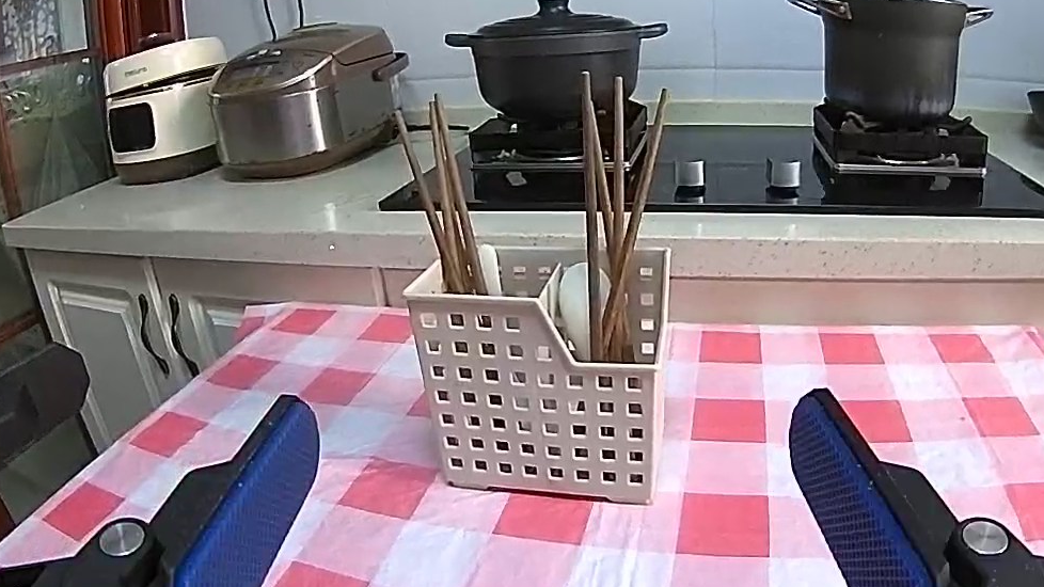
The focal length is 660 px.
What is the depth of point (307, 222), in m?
0.71
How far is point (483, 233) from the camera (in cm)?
63.6
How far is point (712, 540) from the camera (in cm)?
35.6
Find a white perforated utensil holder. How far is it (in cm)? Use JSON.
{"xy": [525, 417], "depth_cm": 38.6}
